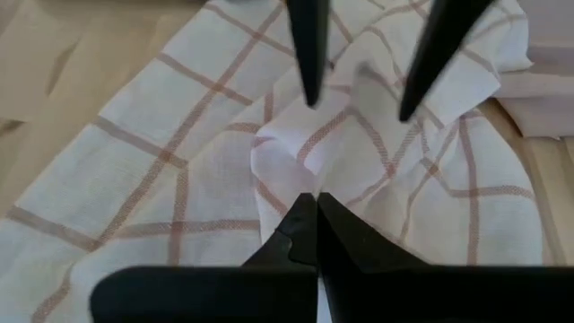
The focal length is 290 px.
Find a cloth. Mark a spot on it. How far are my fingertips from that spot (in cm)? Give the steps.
Where the fingertips would meet: pixel (315, 212), depth ~ 10.9 cm
Cloth: pixel (168, 189), depth ~ 18.2 cm
Forward = object depth - fingertip depth = 18.2 - 10.9 = 7.3 cm
Right of the fingertips ~ -8.5 cm
Down from the fingertips ~ -0.1 cm
Total distance = sqrt(forward**2 + right**2 + down**2) = sqrt(7.3**2 + (-8.5)**2 + (-0.1)**2) = 11.2 cm
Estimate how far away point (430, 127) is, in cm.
21.6
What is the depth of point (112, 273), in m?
0.156
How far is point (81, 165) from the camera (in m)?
0.176
